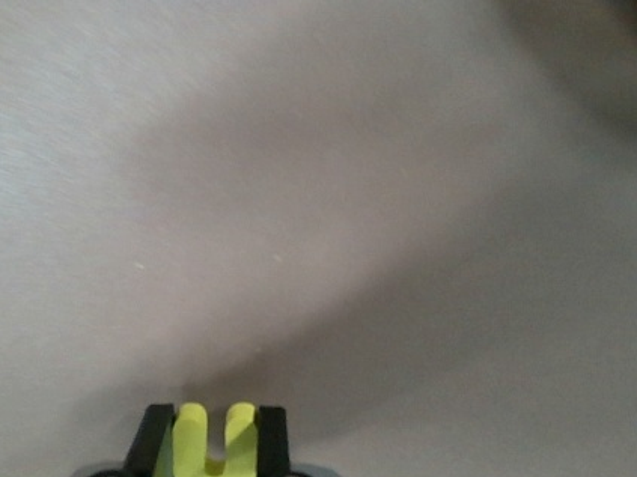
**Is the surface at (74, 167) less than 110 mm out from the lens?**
no

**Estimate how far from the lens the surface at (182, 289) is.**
160 mm

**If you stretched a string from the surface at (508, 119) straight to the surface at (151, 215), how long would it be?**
98 mm

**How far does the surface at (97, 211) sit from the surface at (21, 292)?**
33 mm

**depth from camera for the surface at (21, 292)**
156 mm

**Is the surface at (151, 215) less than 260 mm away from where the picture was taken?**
yes

